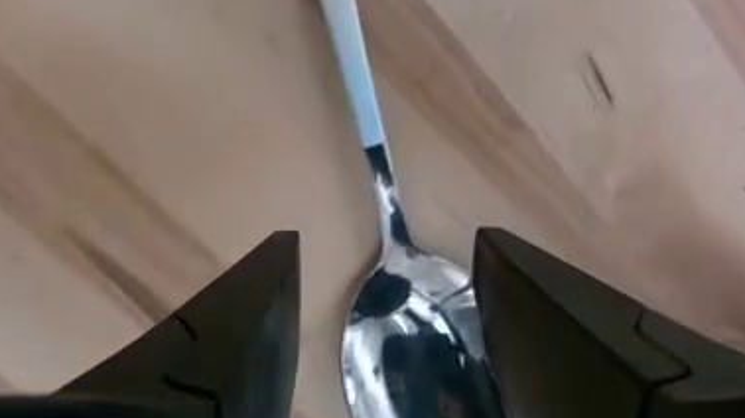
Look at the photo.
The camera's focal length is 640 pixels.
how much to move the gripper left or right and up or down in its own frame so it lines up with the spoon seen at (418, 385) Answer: Right: 0.7 centimeters, then down: 4.4 centimeters.
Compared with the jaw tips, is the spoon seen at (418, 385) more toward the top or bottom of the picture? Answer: Bottom.
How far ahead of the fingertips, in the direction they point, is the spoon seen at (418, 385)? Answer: About 2.3 centimeters.
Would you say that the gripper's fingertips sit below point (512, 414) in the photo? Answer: No.
